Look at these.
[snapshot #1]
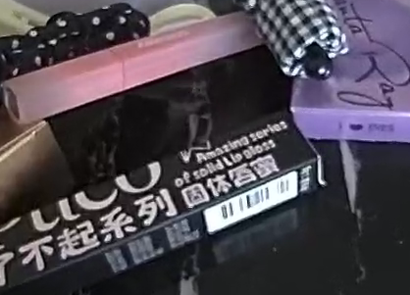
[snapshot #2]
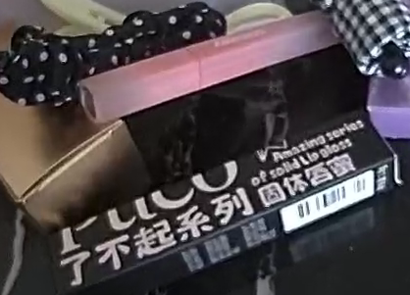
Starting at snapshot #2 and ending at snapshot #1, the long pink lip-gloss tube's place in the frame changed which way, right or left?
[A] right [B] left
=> [B] left
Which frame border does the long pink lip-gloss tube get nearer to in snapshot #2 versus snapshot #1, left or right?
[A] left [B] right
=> [B] right
